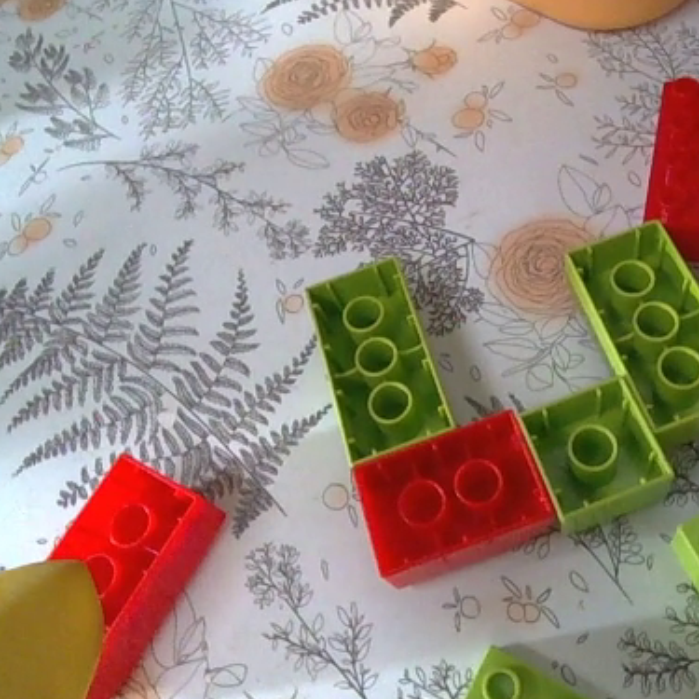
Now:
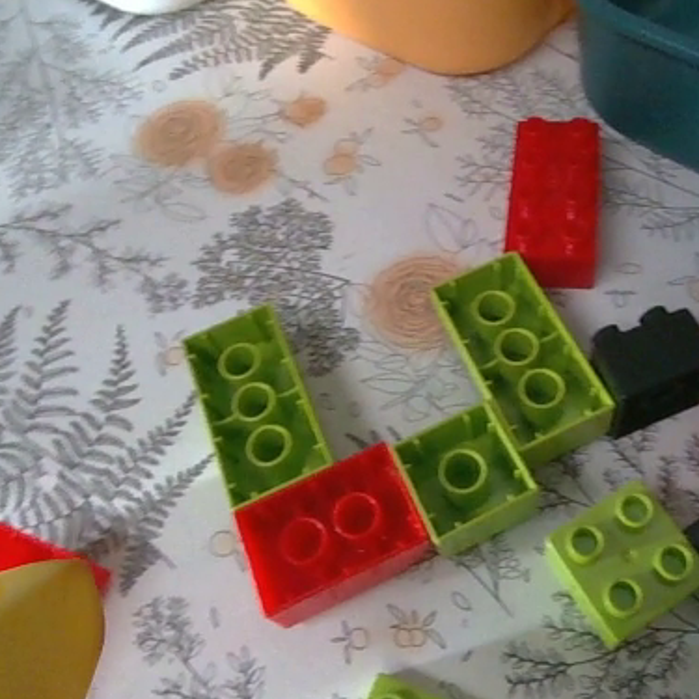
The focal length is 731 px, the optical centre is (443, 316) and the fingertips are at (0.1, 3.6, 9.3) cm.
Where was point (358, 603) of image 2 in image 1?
[472, 571]
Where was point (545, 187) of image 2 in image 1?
[693, 154]
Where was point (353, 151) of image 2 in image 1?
[483, 105]
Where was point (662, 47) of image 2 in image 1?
out of view
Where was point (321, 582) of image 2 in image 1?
[438, 547]
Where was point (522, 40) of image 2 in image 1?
out of view
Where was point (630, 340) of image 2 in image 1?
out of view
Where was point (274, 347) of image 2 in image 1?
[399, 303]
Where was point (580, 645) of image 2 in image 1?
out of view
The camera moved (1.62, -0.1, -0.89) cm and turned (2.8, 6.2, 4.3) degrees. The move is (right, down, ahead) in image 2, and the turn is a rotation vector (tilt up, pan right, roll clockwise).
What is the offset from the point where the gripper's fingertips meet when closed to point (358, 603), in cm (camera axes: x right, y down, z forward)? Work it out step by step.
Same point in image 1: (472, 571)
Lens distortion: small
Corrected for the turn = (472, 571) rotated by (-2.8, -6.2, -4.3) degrees = (413, 612)
Shift in x = 413 - 358 = 55 px
Pixels from centre = 413 - 443 = -30 px
Depth = (focal length · move right - pixels from centre · move ahead) / shift = (731 · 1.62 - (-30) · (-0.89)) / 55 = (1184.22 - 26.7) / 55 = 1157.52 / 55 = 21.0 cm
Right of the camera = (x - centre x) · depth / focal length = (358 - 443) · 21.0 / 731 = -2.4 cm
Down from the camera = (y - centre y) · depth / focal length = (603 - 316) · 21.0 / 731 = 8.2 cm
From the fingertips = (right, down, depth) - fingertips = (-2.4, 8.2, 21.0) - (0.1, 3.6, 9.3) = (-2.5, 4.6, 11.7) cm
If I closed now, would that point be between the fingertips? no
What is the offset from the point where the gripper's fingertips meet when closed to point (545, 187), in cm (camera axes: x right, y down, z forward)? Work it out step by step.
Same point in image 1: (693, 154)
Lens distortion: small
Corrected for the turn = (693, 154) rotated by (-2.8, -6.2, -4.3) degrees = (595, 181)
Shift in x = 595 - 545 = 50 px
Pixels from centre = 595 - 443 = 152 px
Depth = (focal length · move right - pixels from centre · move ahead) / shift = (731 · 1.62 - 152 · (-0.89)) / 50 = (1184.22 - (-135.28)) / 50 = 1319.5 / 50 = 26.4 cm
Right of the camera = (x - centre x) · depth / focal length = (545 - 443) · 26.4 / 731 = 3.7 cm
Down from the camera = (y - centre y) · depth / focal length = (187 - 316) · 26.4 / 731 = -4.7 cm
From the fingertips = (right, down, depth) - fingertips = (3.7, -4.7, 26.4) - (0.1, 3.6, 9.3) = (3.6, -8.3, 17.1) cm
If I closed now, would that point be between the fingertips? no
